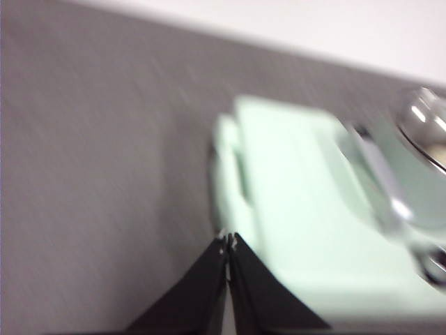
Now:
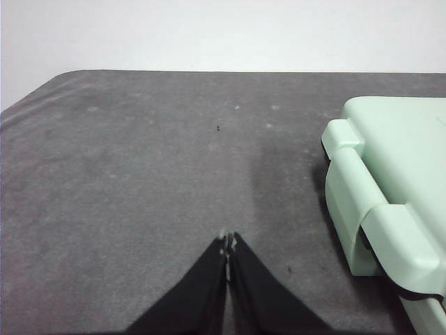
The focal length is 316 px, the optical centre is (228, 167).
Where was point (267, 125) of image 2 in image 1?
[183, 95]
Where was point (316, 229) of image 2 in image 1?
[201, 196]
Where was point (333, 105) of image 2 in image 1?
[242, 81]
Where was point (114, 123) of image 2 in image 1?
[36, 71]
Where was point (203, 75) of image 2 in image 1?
[130, 20]
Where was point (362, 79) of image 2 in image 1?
[274, 54]
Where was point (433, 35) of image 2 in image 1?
[338, 25]
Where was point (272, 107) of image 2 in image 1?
[190, 74]
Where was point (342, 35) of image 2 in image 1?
[264, 9]
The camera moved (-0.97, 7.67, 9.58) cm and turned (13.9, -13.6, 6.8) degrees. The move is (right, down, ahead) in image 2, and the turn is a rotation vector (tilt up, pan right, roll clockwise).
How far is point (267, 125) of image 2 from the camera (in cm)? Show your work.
Same point in image 1: (183, 95)
Lens distortion: small
Corrected for the turn = (183, 95) rotated by (-13.9, 13.6, -6.8) degrees = (255, 174)
Disparity in y = 174 - 125 = 49 px
Pixels from centre = 174 - 167 = 7 px
Depth = (focal length × move down - pixels from centre × move ahead) / disparity = (316 × 7.67 - 7 × 9.58) / 49 = (2423.72 - 67.06) / 49 = 2356.66 / 49 = 48.1 cm
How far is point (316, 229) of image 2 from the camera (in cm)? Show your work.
Same point in image 1: (201, 196)
Lens distortion: small
Corrected for the turn = (201, 196) rotated by (-13.9, 13.6, -6.8) degrees = (286, 276)
Disparity in y = 276 - 229 = 47 px
Pixels from centre = 276 - 167 = 109 px
Depth = (focal length × move down - pixels from centre × move ahead) / disparity = (316 × 7.67 - 109 × 9.58) / 47 = (2423.72 - 1044.22) / 47 = 1379.5 / 47 = 29.4 cm
